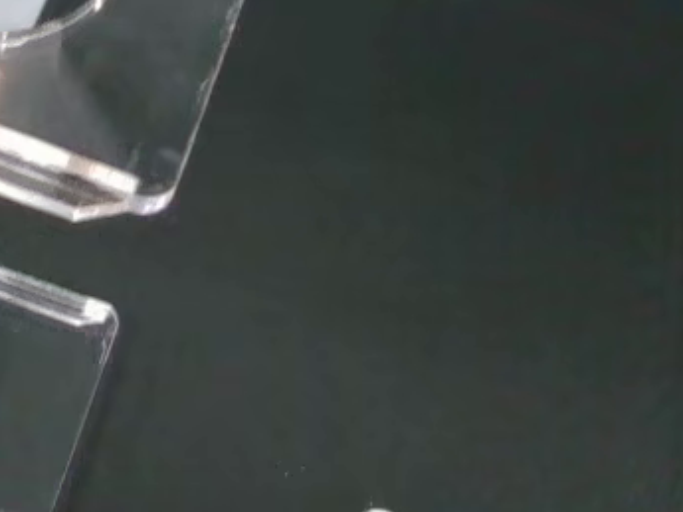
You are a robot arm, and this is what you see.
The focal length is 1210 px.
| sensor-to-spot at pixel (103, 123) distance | 0.171 m |
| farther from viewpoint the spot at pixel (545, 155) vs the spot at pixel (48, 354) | the spot at pixel (545, 155) |
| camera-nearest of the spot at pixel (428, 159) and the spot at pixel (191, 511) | the spot at pixel (191, 511) |
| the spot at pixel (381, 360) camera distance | 0.387 m |
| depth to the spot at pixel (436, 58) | 0.464 m |
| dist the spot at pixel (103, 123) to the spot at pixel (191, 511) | 0.194 m |
